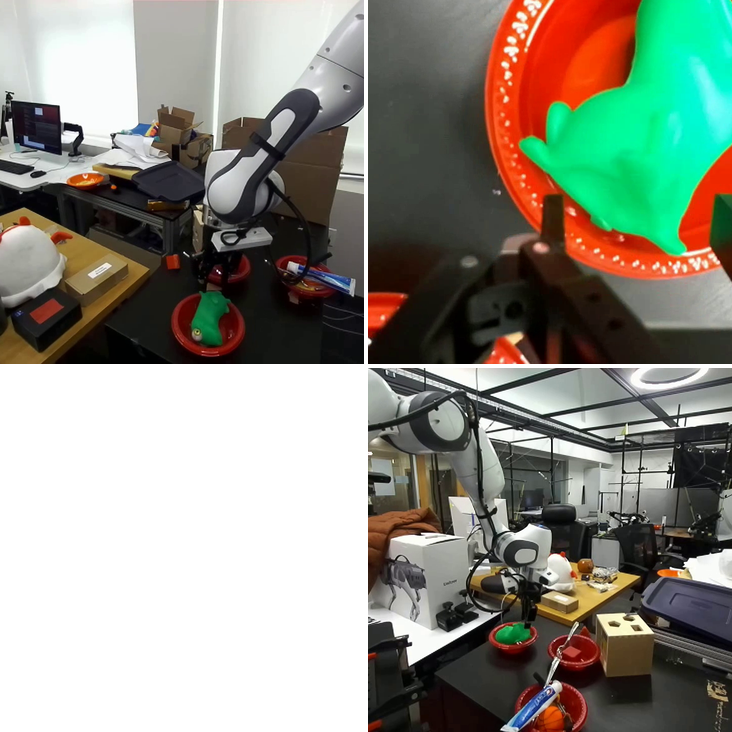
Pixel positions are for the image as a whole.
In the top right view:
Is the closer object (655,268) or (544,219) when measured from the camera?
(544,219)

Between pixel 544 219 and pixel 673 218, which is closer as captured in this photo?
pixel 544 219

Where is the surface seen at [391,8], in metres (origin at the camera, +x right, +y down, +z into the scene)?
(-0.081, -0.089, 0.234)

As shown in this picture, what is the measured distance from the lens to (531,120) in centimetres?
22.5

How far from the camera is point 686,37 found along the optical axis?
0.19 m

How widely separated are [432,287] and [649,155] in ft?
0.37

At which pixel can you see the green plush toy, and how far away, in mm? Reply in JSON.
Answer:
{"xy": [675, 107], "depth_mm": 192}

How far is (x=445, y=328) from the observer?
94mm

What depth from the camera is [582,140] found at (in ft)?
0.66

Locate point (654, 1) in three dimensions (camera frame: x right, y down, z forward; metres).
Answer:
(0.047, -0.081, 0.203)

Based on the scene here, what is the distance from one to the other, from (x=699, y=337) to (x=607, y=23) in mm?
191

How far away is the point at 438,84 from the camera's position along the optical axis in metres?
0.25

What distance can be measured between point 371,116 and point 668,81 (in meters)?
0.15

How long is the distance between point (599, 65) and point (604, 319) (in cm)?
18.6

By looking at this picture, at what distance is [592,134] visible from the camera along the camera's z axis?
19.8 cm

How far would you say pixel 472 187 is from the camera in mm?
263

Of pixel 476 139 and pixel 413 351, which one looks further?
pixel 476 139

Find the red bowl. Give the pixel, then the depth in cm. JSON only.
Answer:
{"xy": [580, 71], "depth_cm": 25.1}

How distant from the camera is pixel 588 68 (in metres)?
0.25
